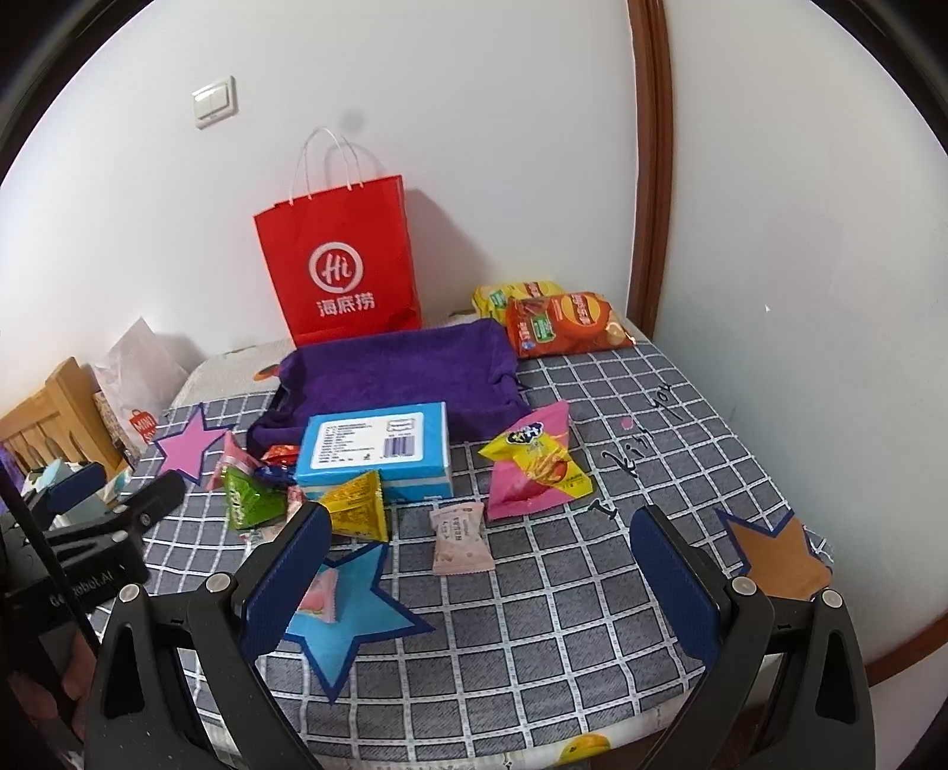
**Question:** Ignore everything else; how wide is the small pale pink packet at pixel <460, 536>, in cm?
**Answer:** 4.7 centimeters

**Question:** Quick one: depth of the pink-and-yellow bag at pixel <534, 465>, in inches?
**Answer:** 13.1 inches

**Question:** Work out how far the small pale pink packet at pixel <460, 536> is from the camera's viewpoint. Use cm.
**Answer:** 31.7 centimeters

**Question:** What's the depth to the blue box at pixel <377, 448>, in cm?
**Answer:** 34.3 centimeters

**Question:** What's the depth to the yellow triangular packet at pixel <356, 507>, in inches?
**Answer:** 12.0 inches

